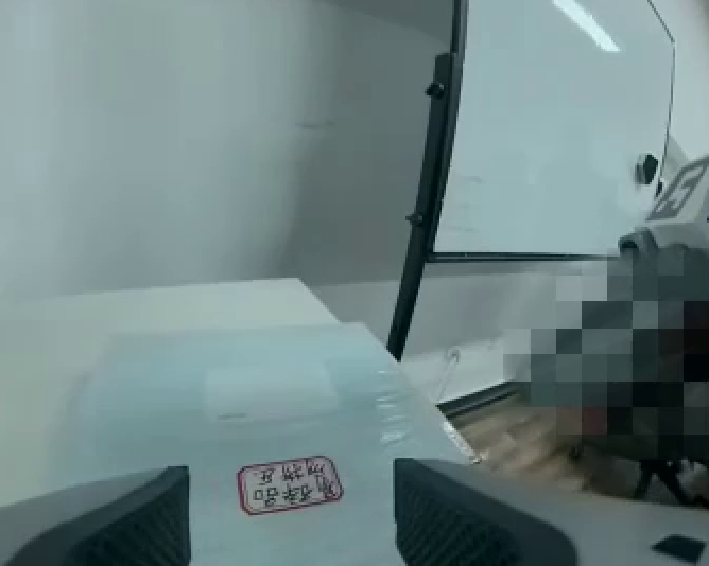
<question>please estimate depth for the spot at x=306, y=191
(in millimeters) Just the number.</question>
<answer>726</answer>
<question>i need the depth for the spot at x=519, y=268
(in millimeters) Just the number.</question>
<answer>1192</answer>
<question>The spot at x=291, y=185 further away than the spot at x=175, y=198? Write 1 for yes and 0 for no.</question>
<answer>1</answer>
<question>Calculate the distance from the spot at x=64, y=191 to the spot at x=423, y=259. (in millimeters) Just the number.</question>
<answer>700</answer>
<question>What's the camera's distance to the spot at x=37, y=187 (millimeters)? Just the number.</question>
<answer>430</answer>
<question>What's the length of the vector from the spot at x=519, y=268 to the spot at x=306, y=191 (millimeters)? Just the number.</question>
<answer>879</answer>
<question>please estimate depth for the spot at x=423, y=259
(in millimeters) Just the number.</question>
<answer>551</answer>
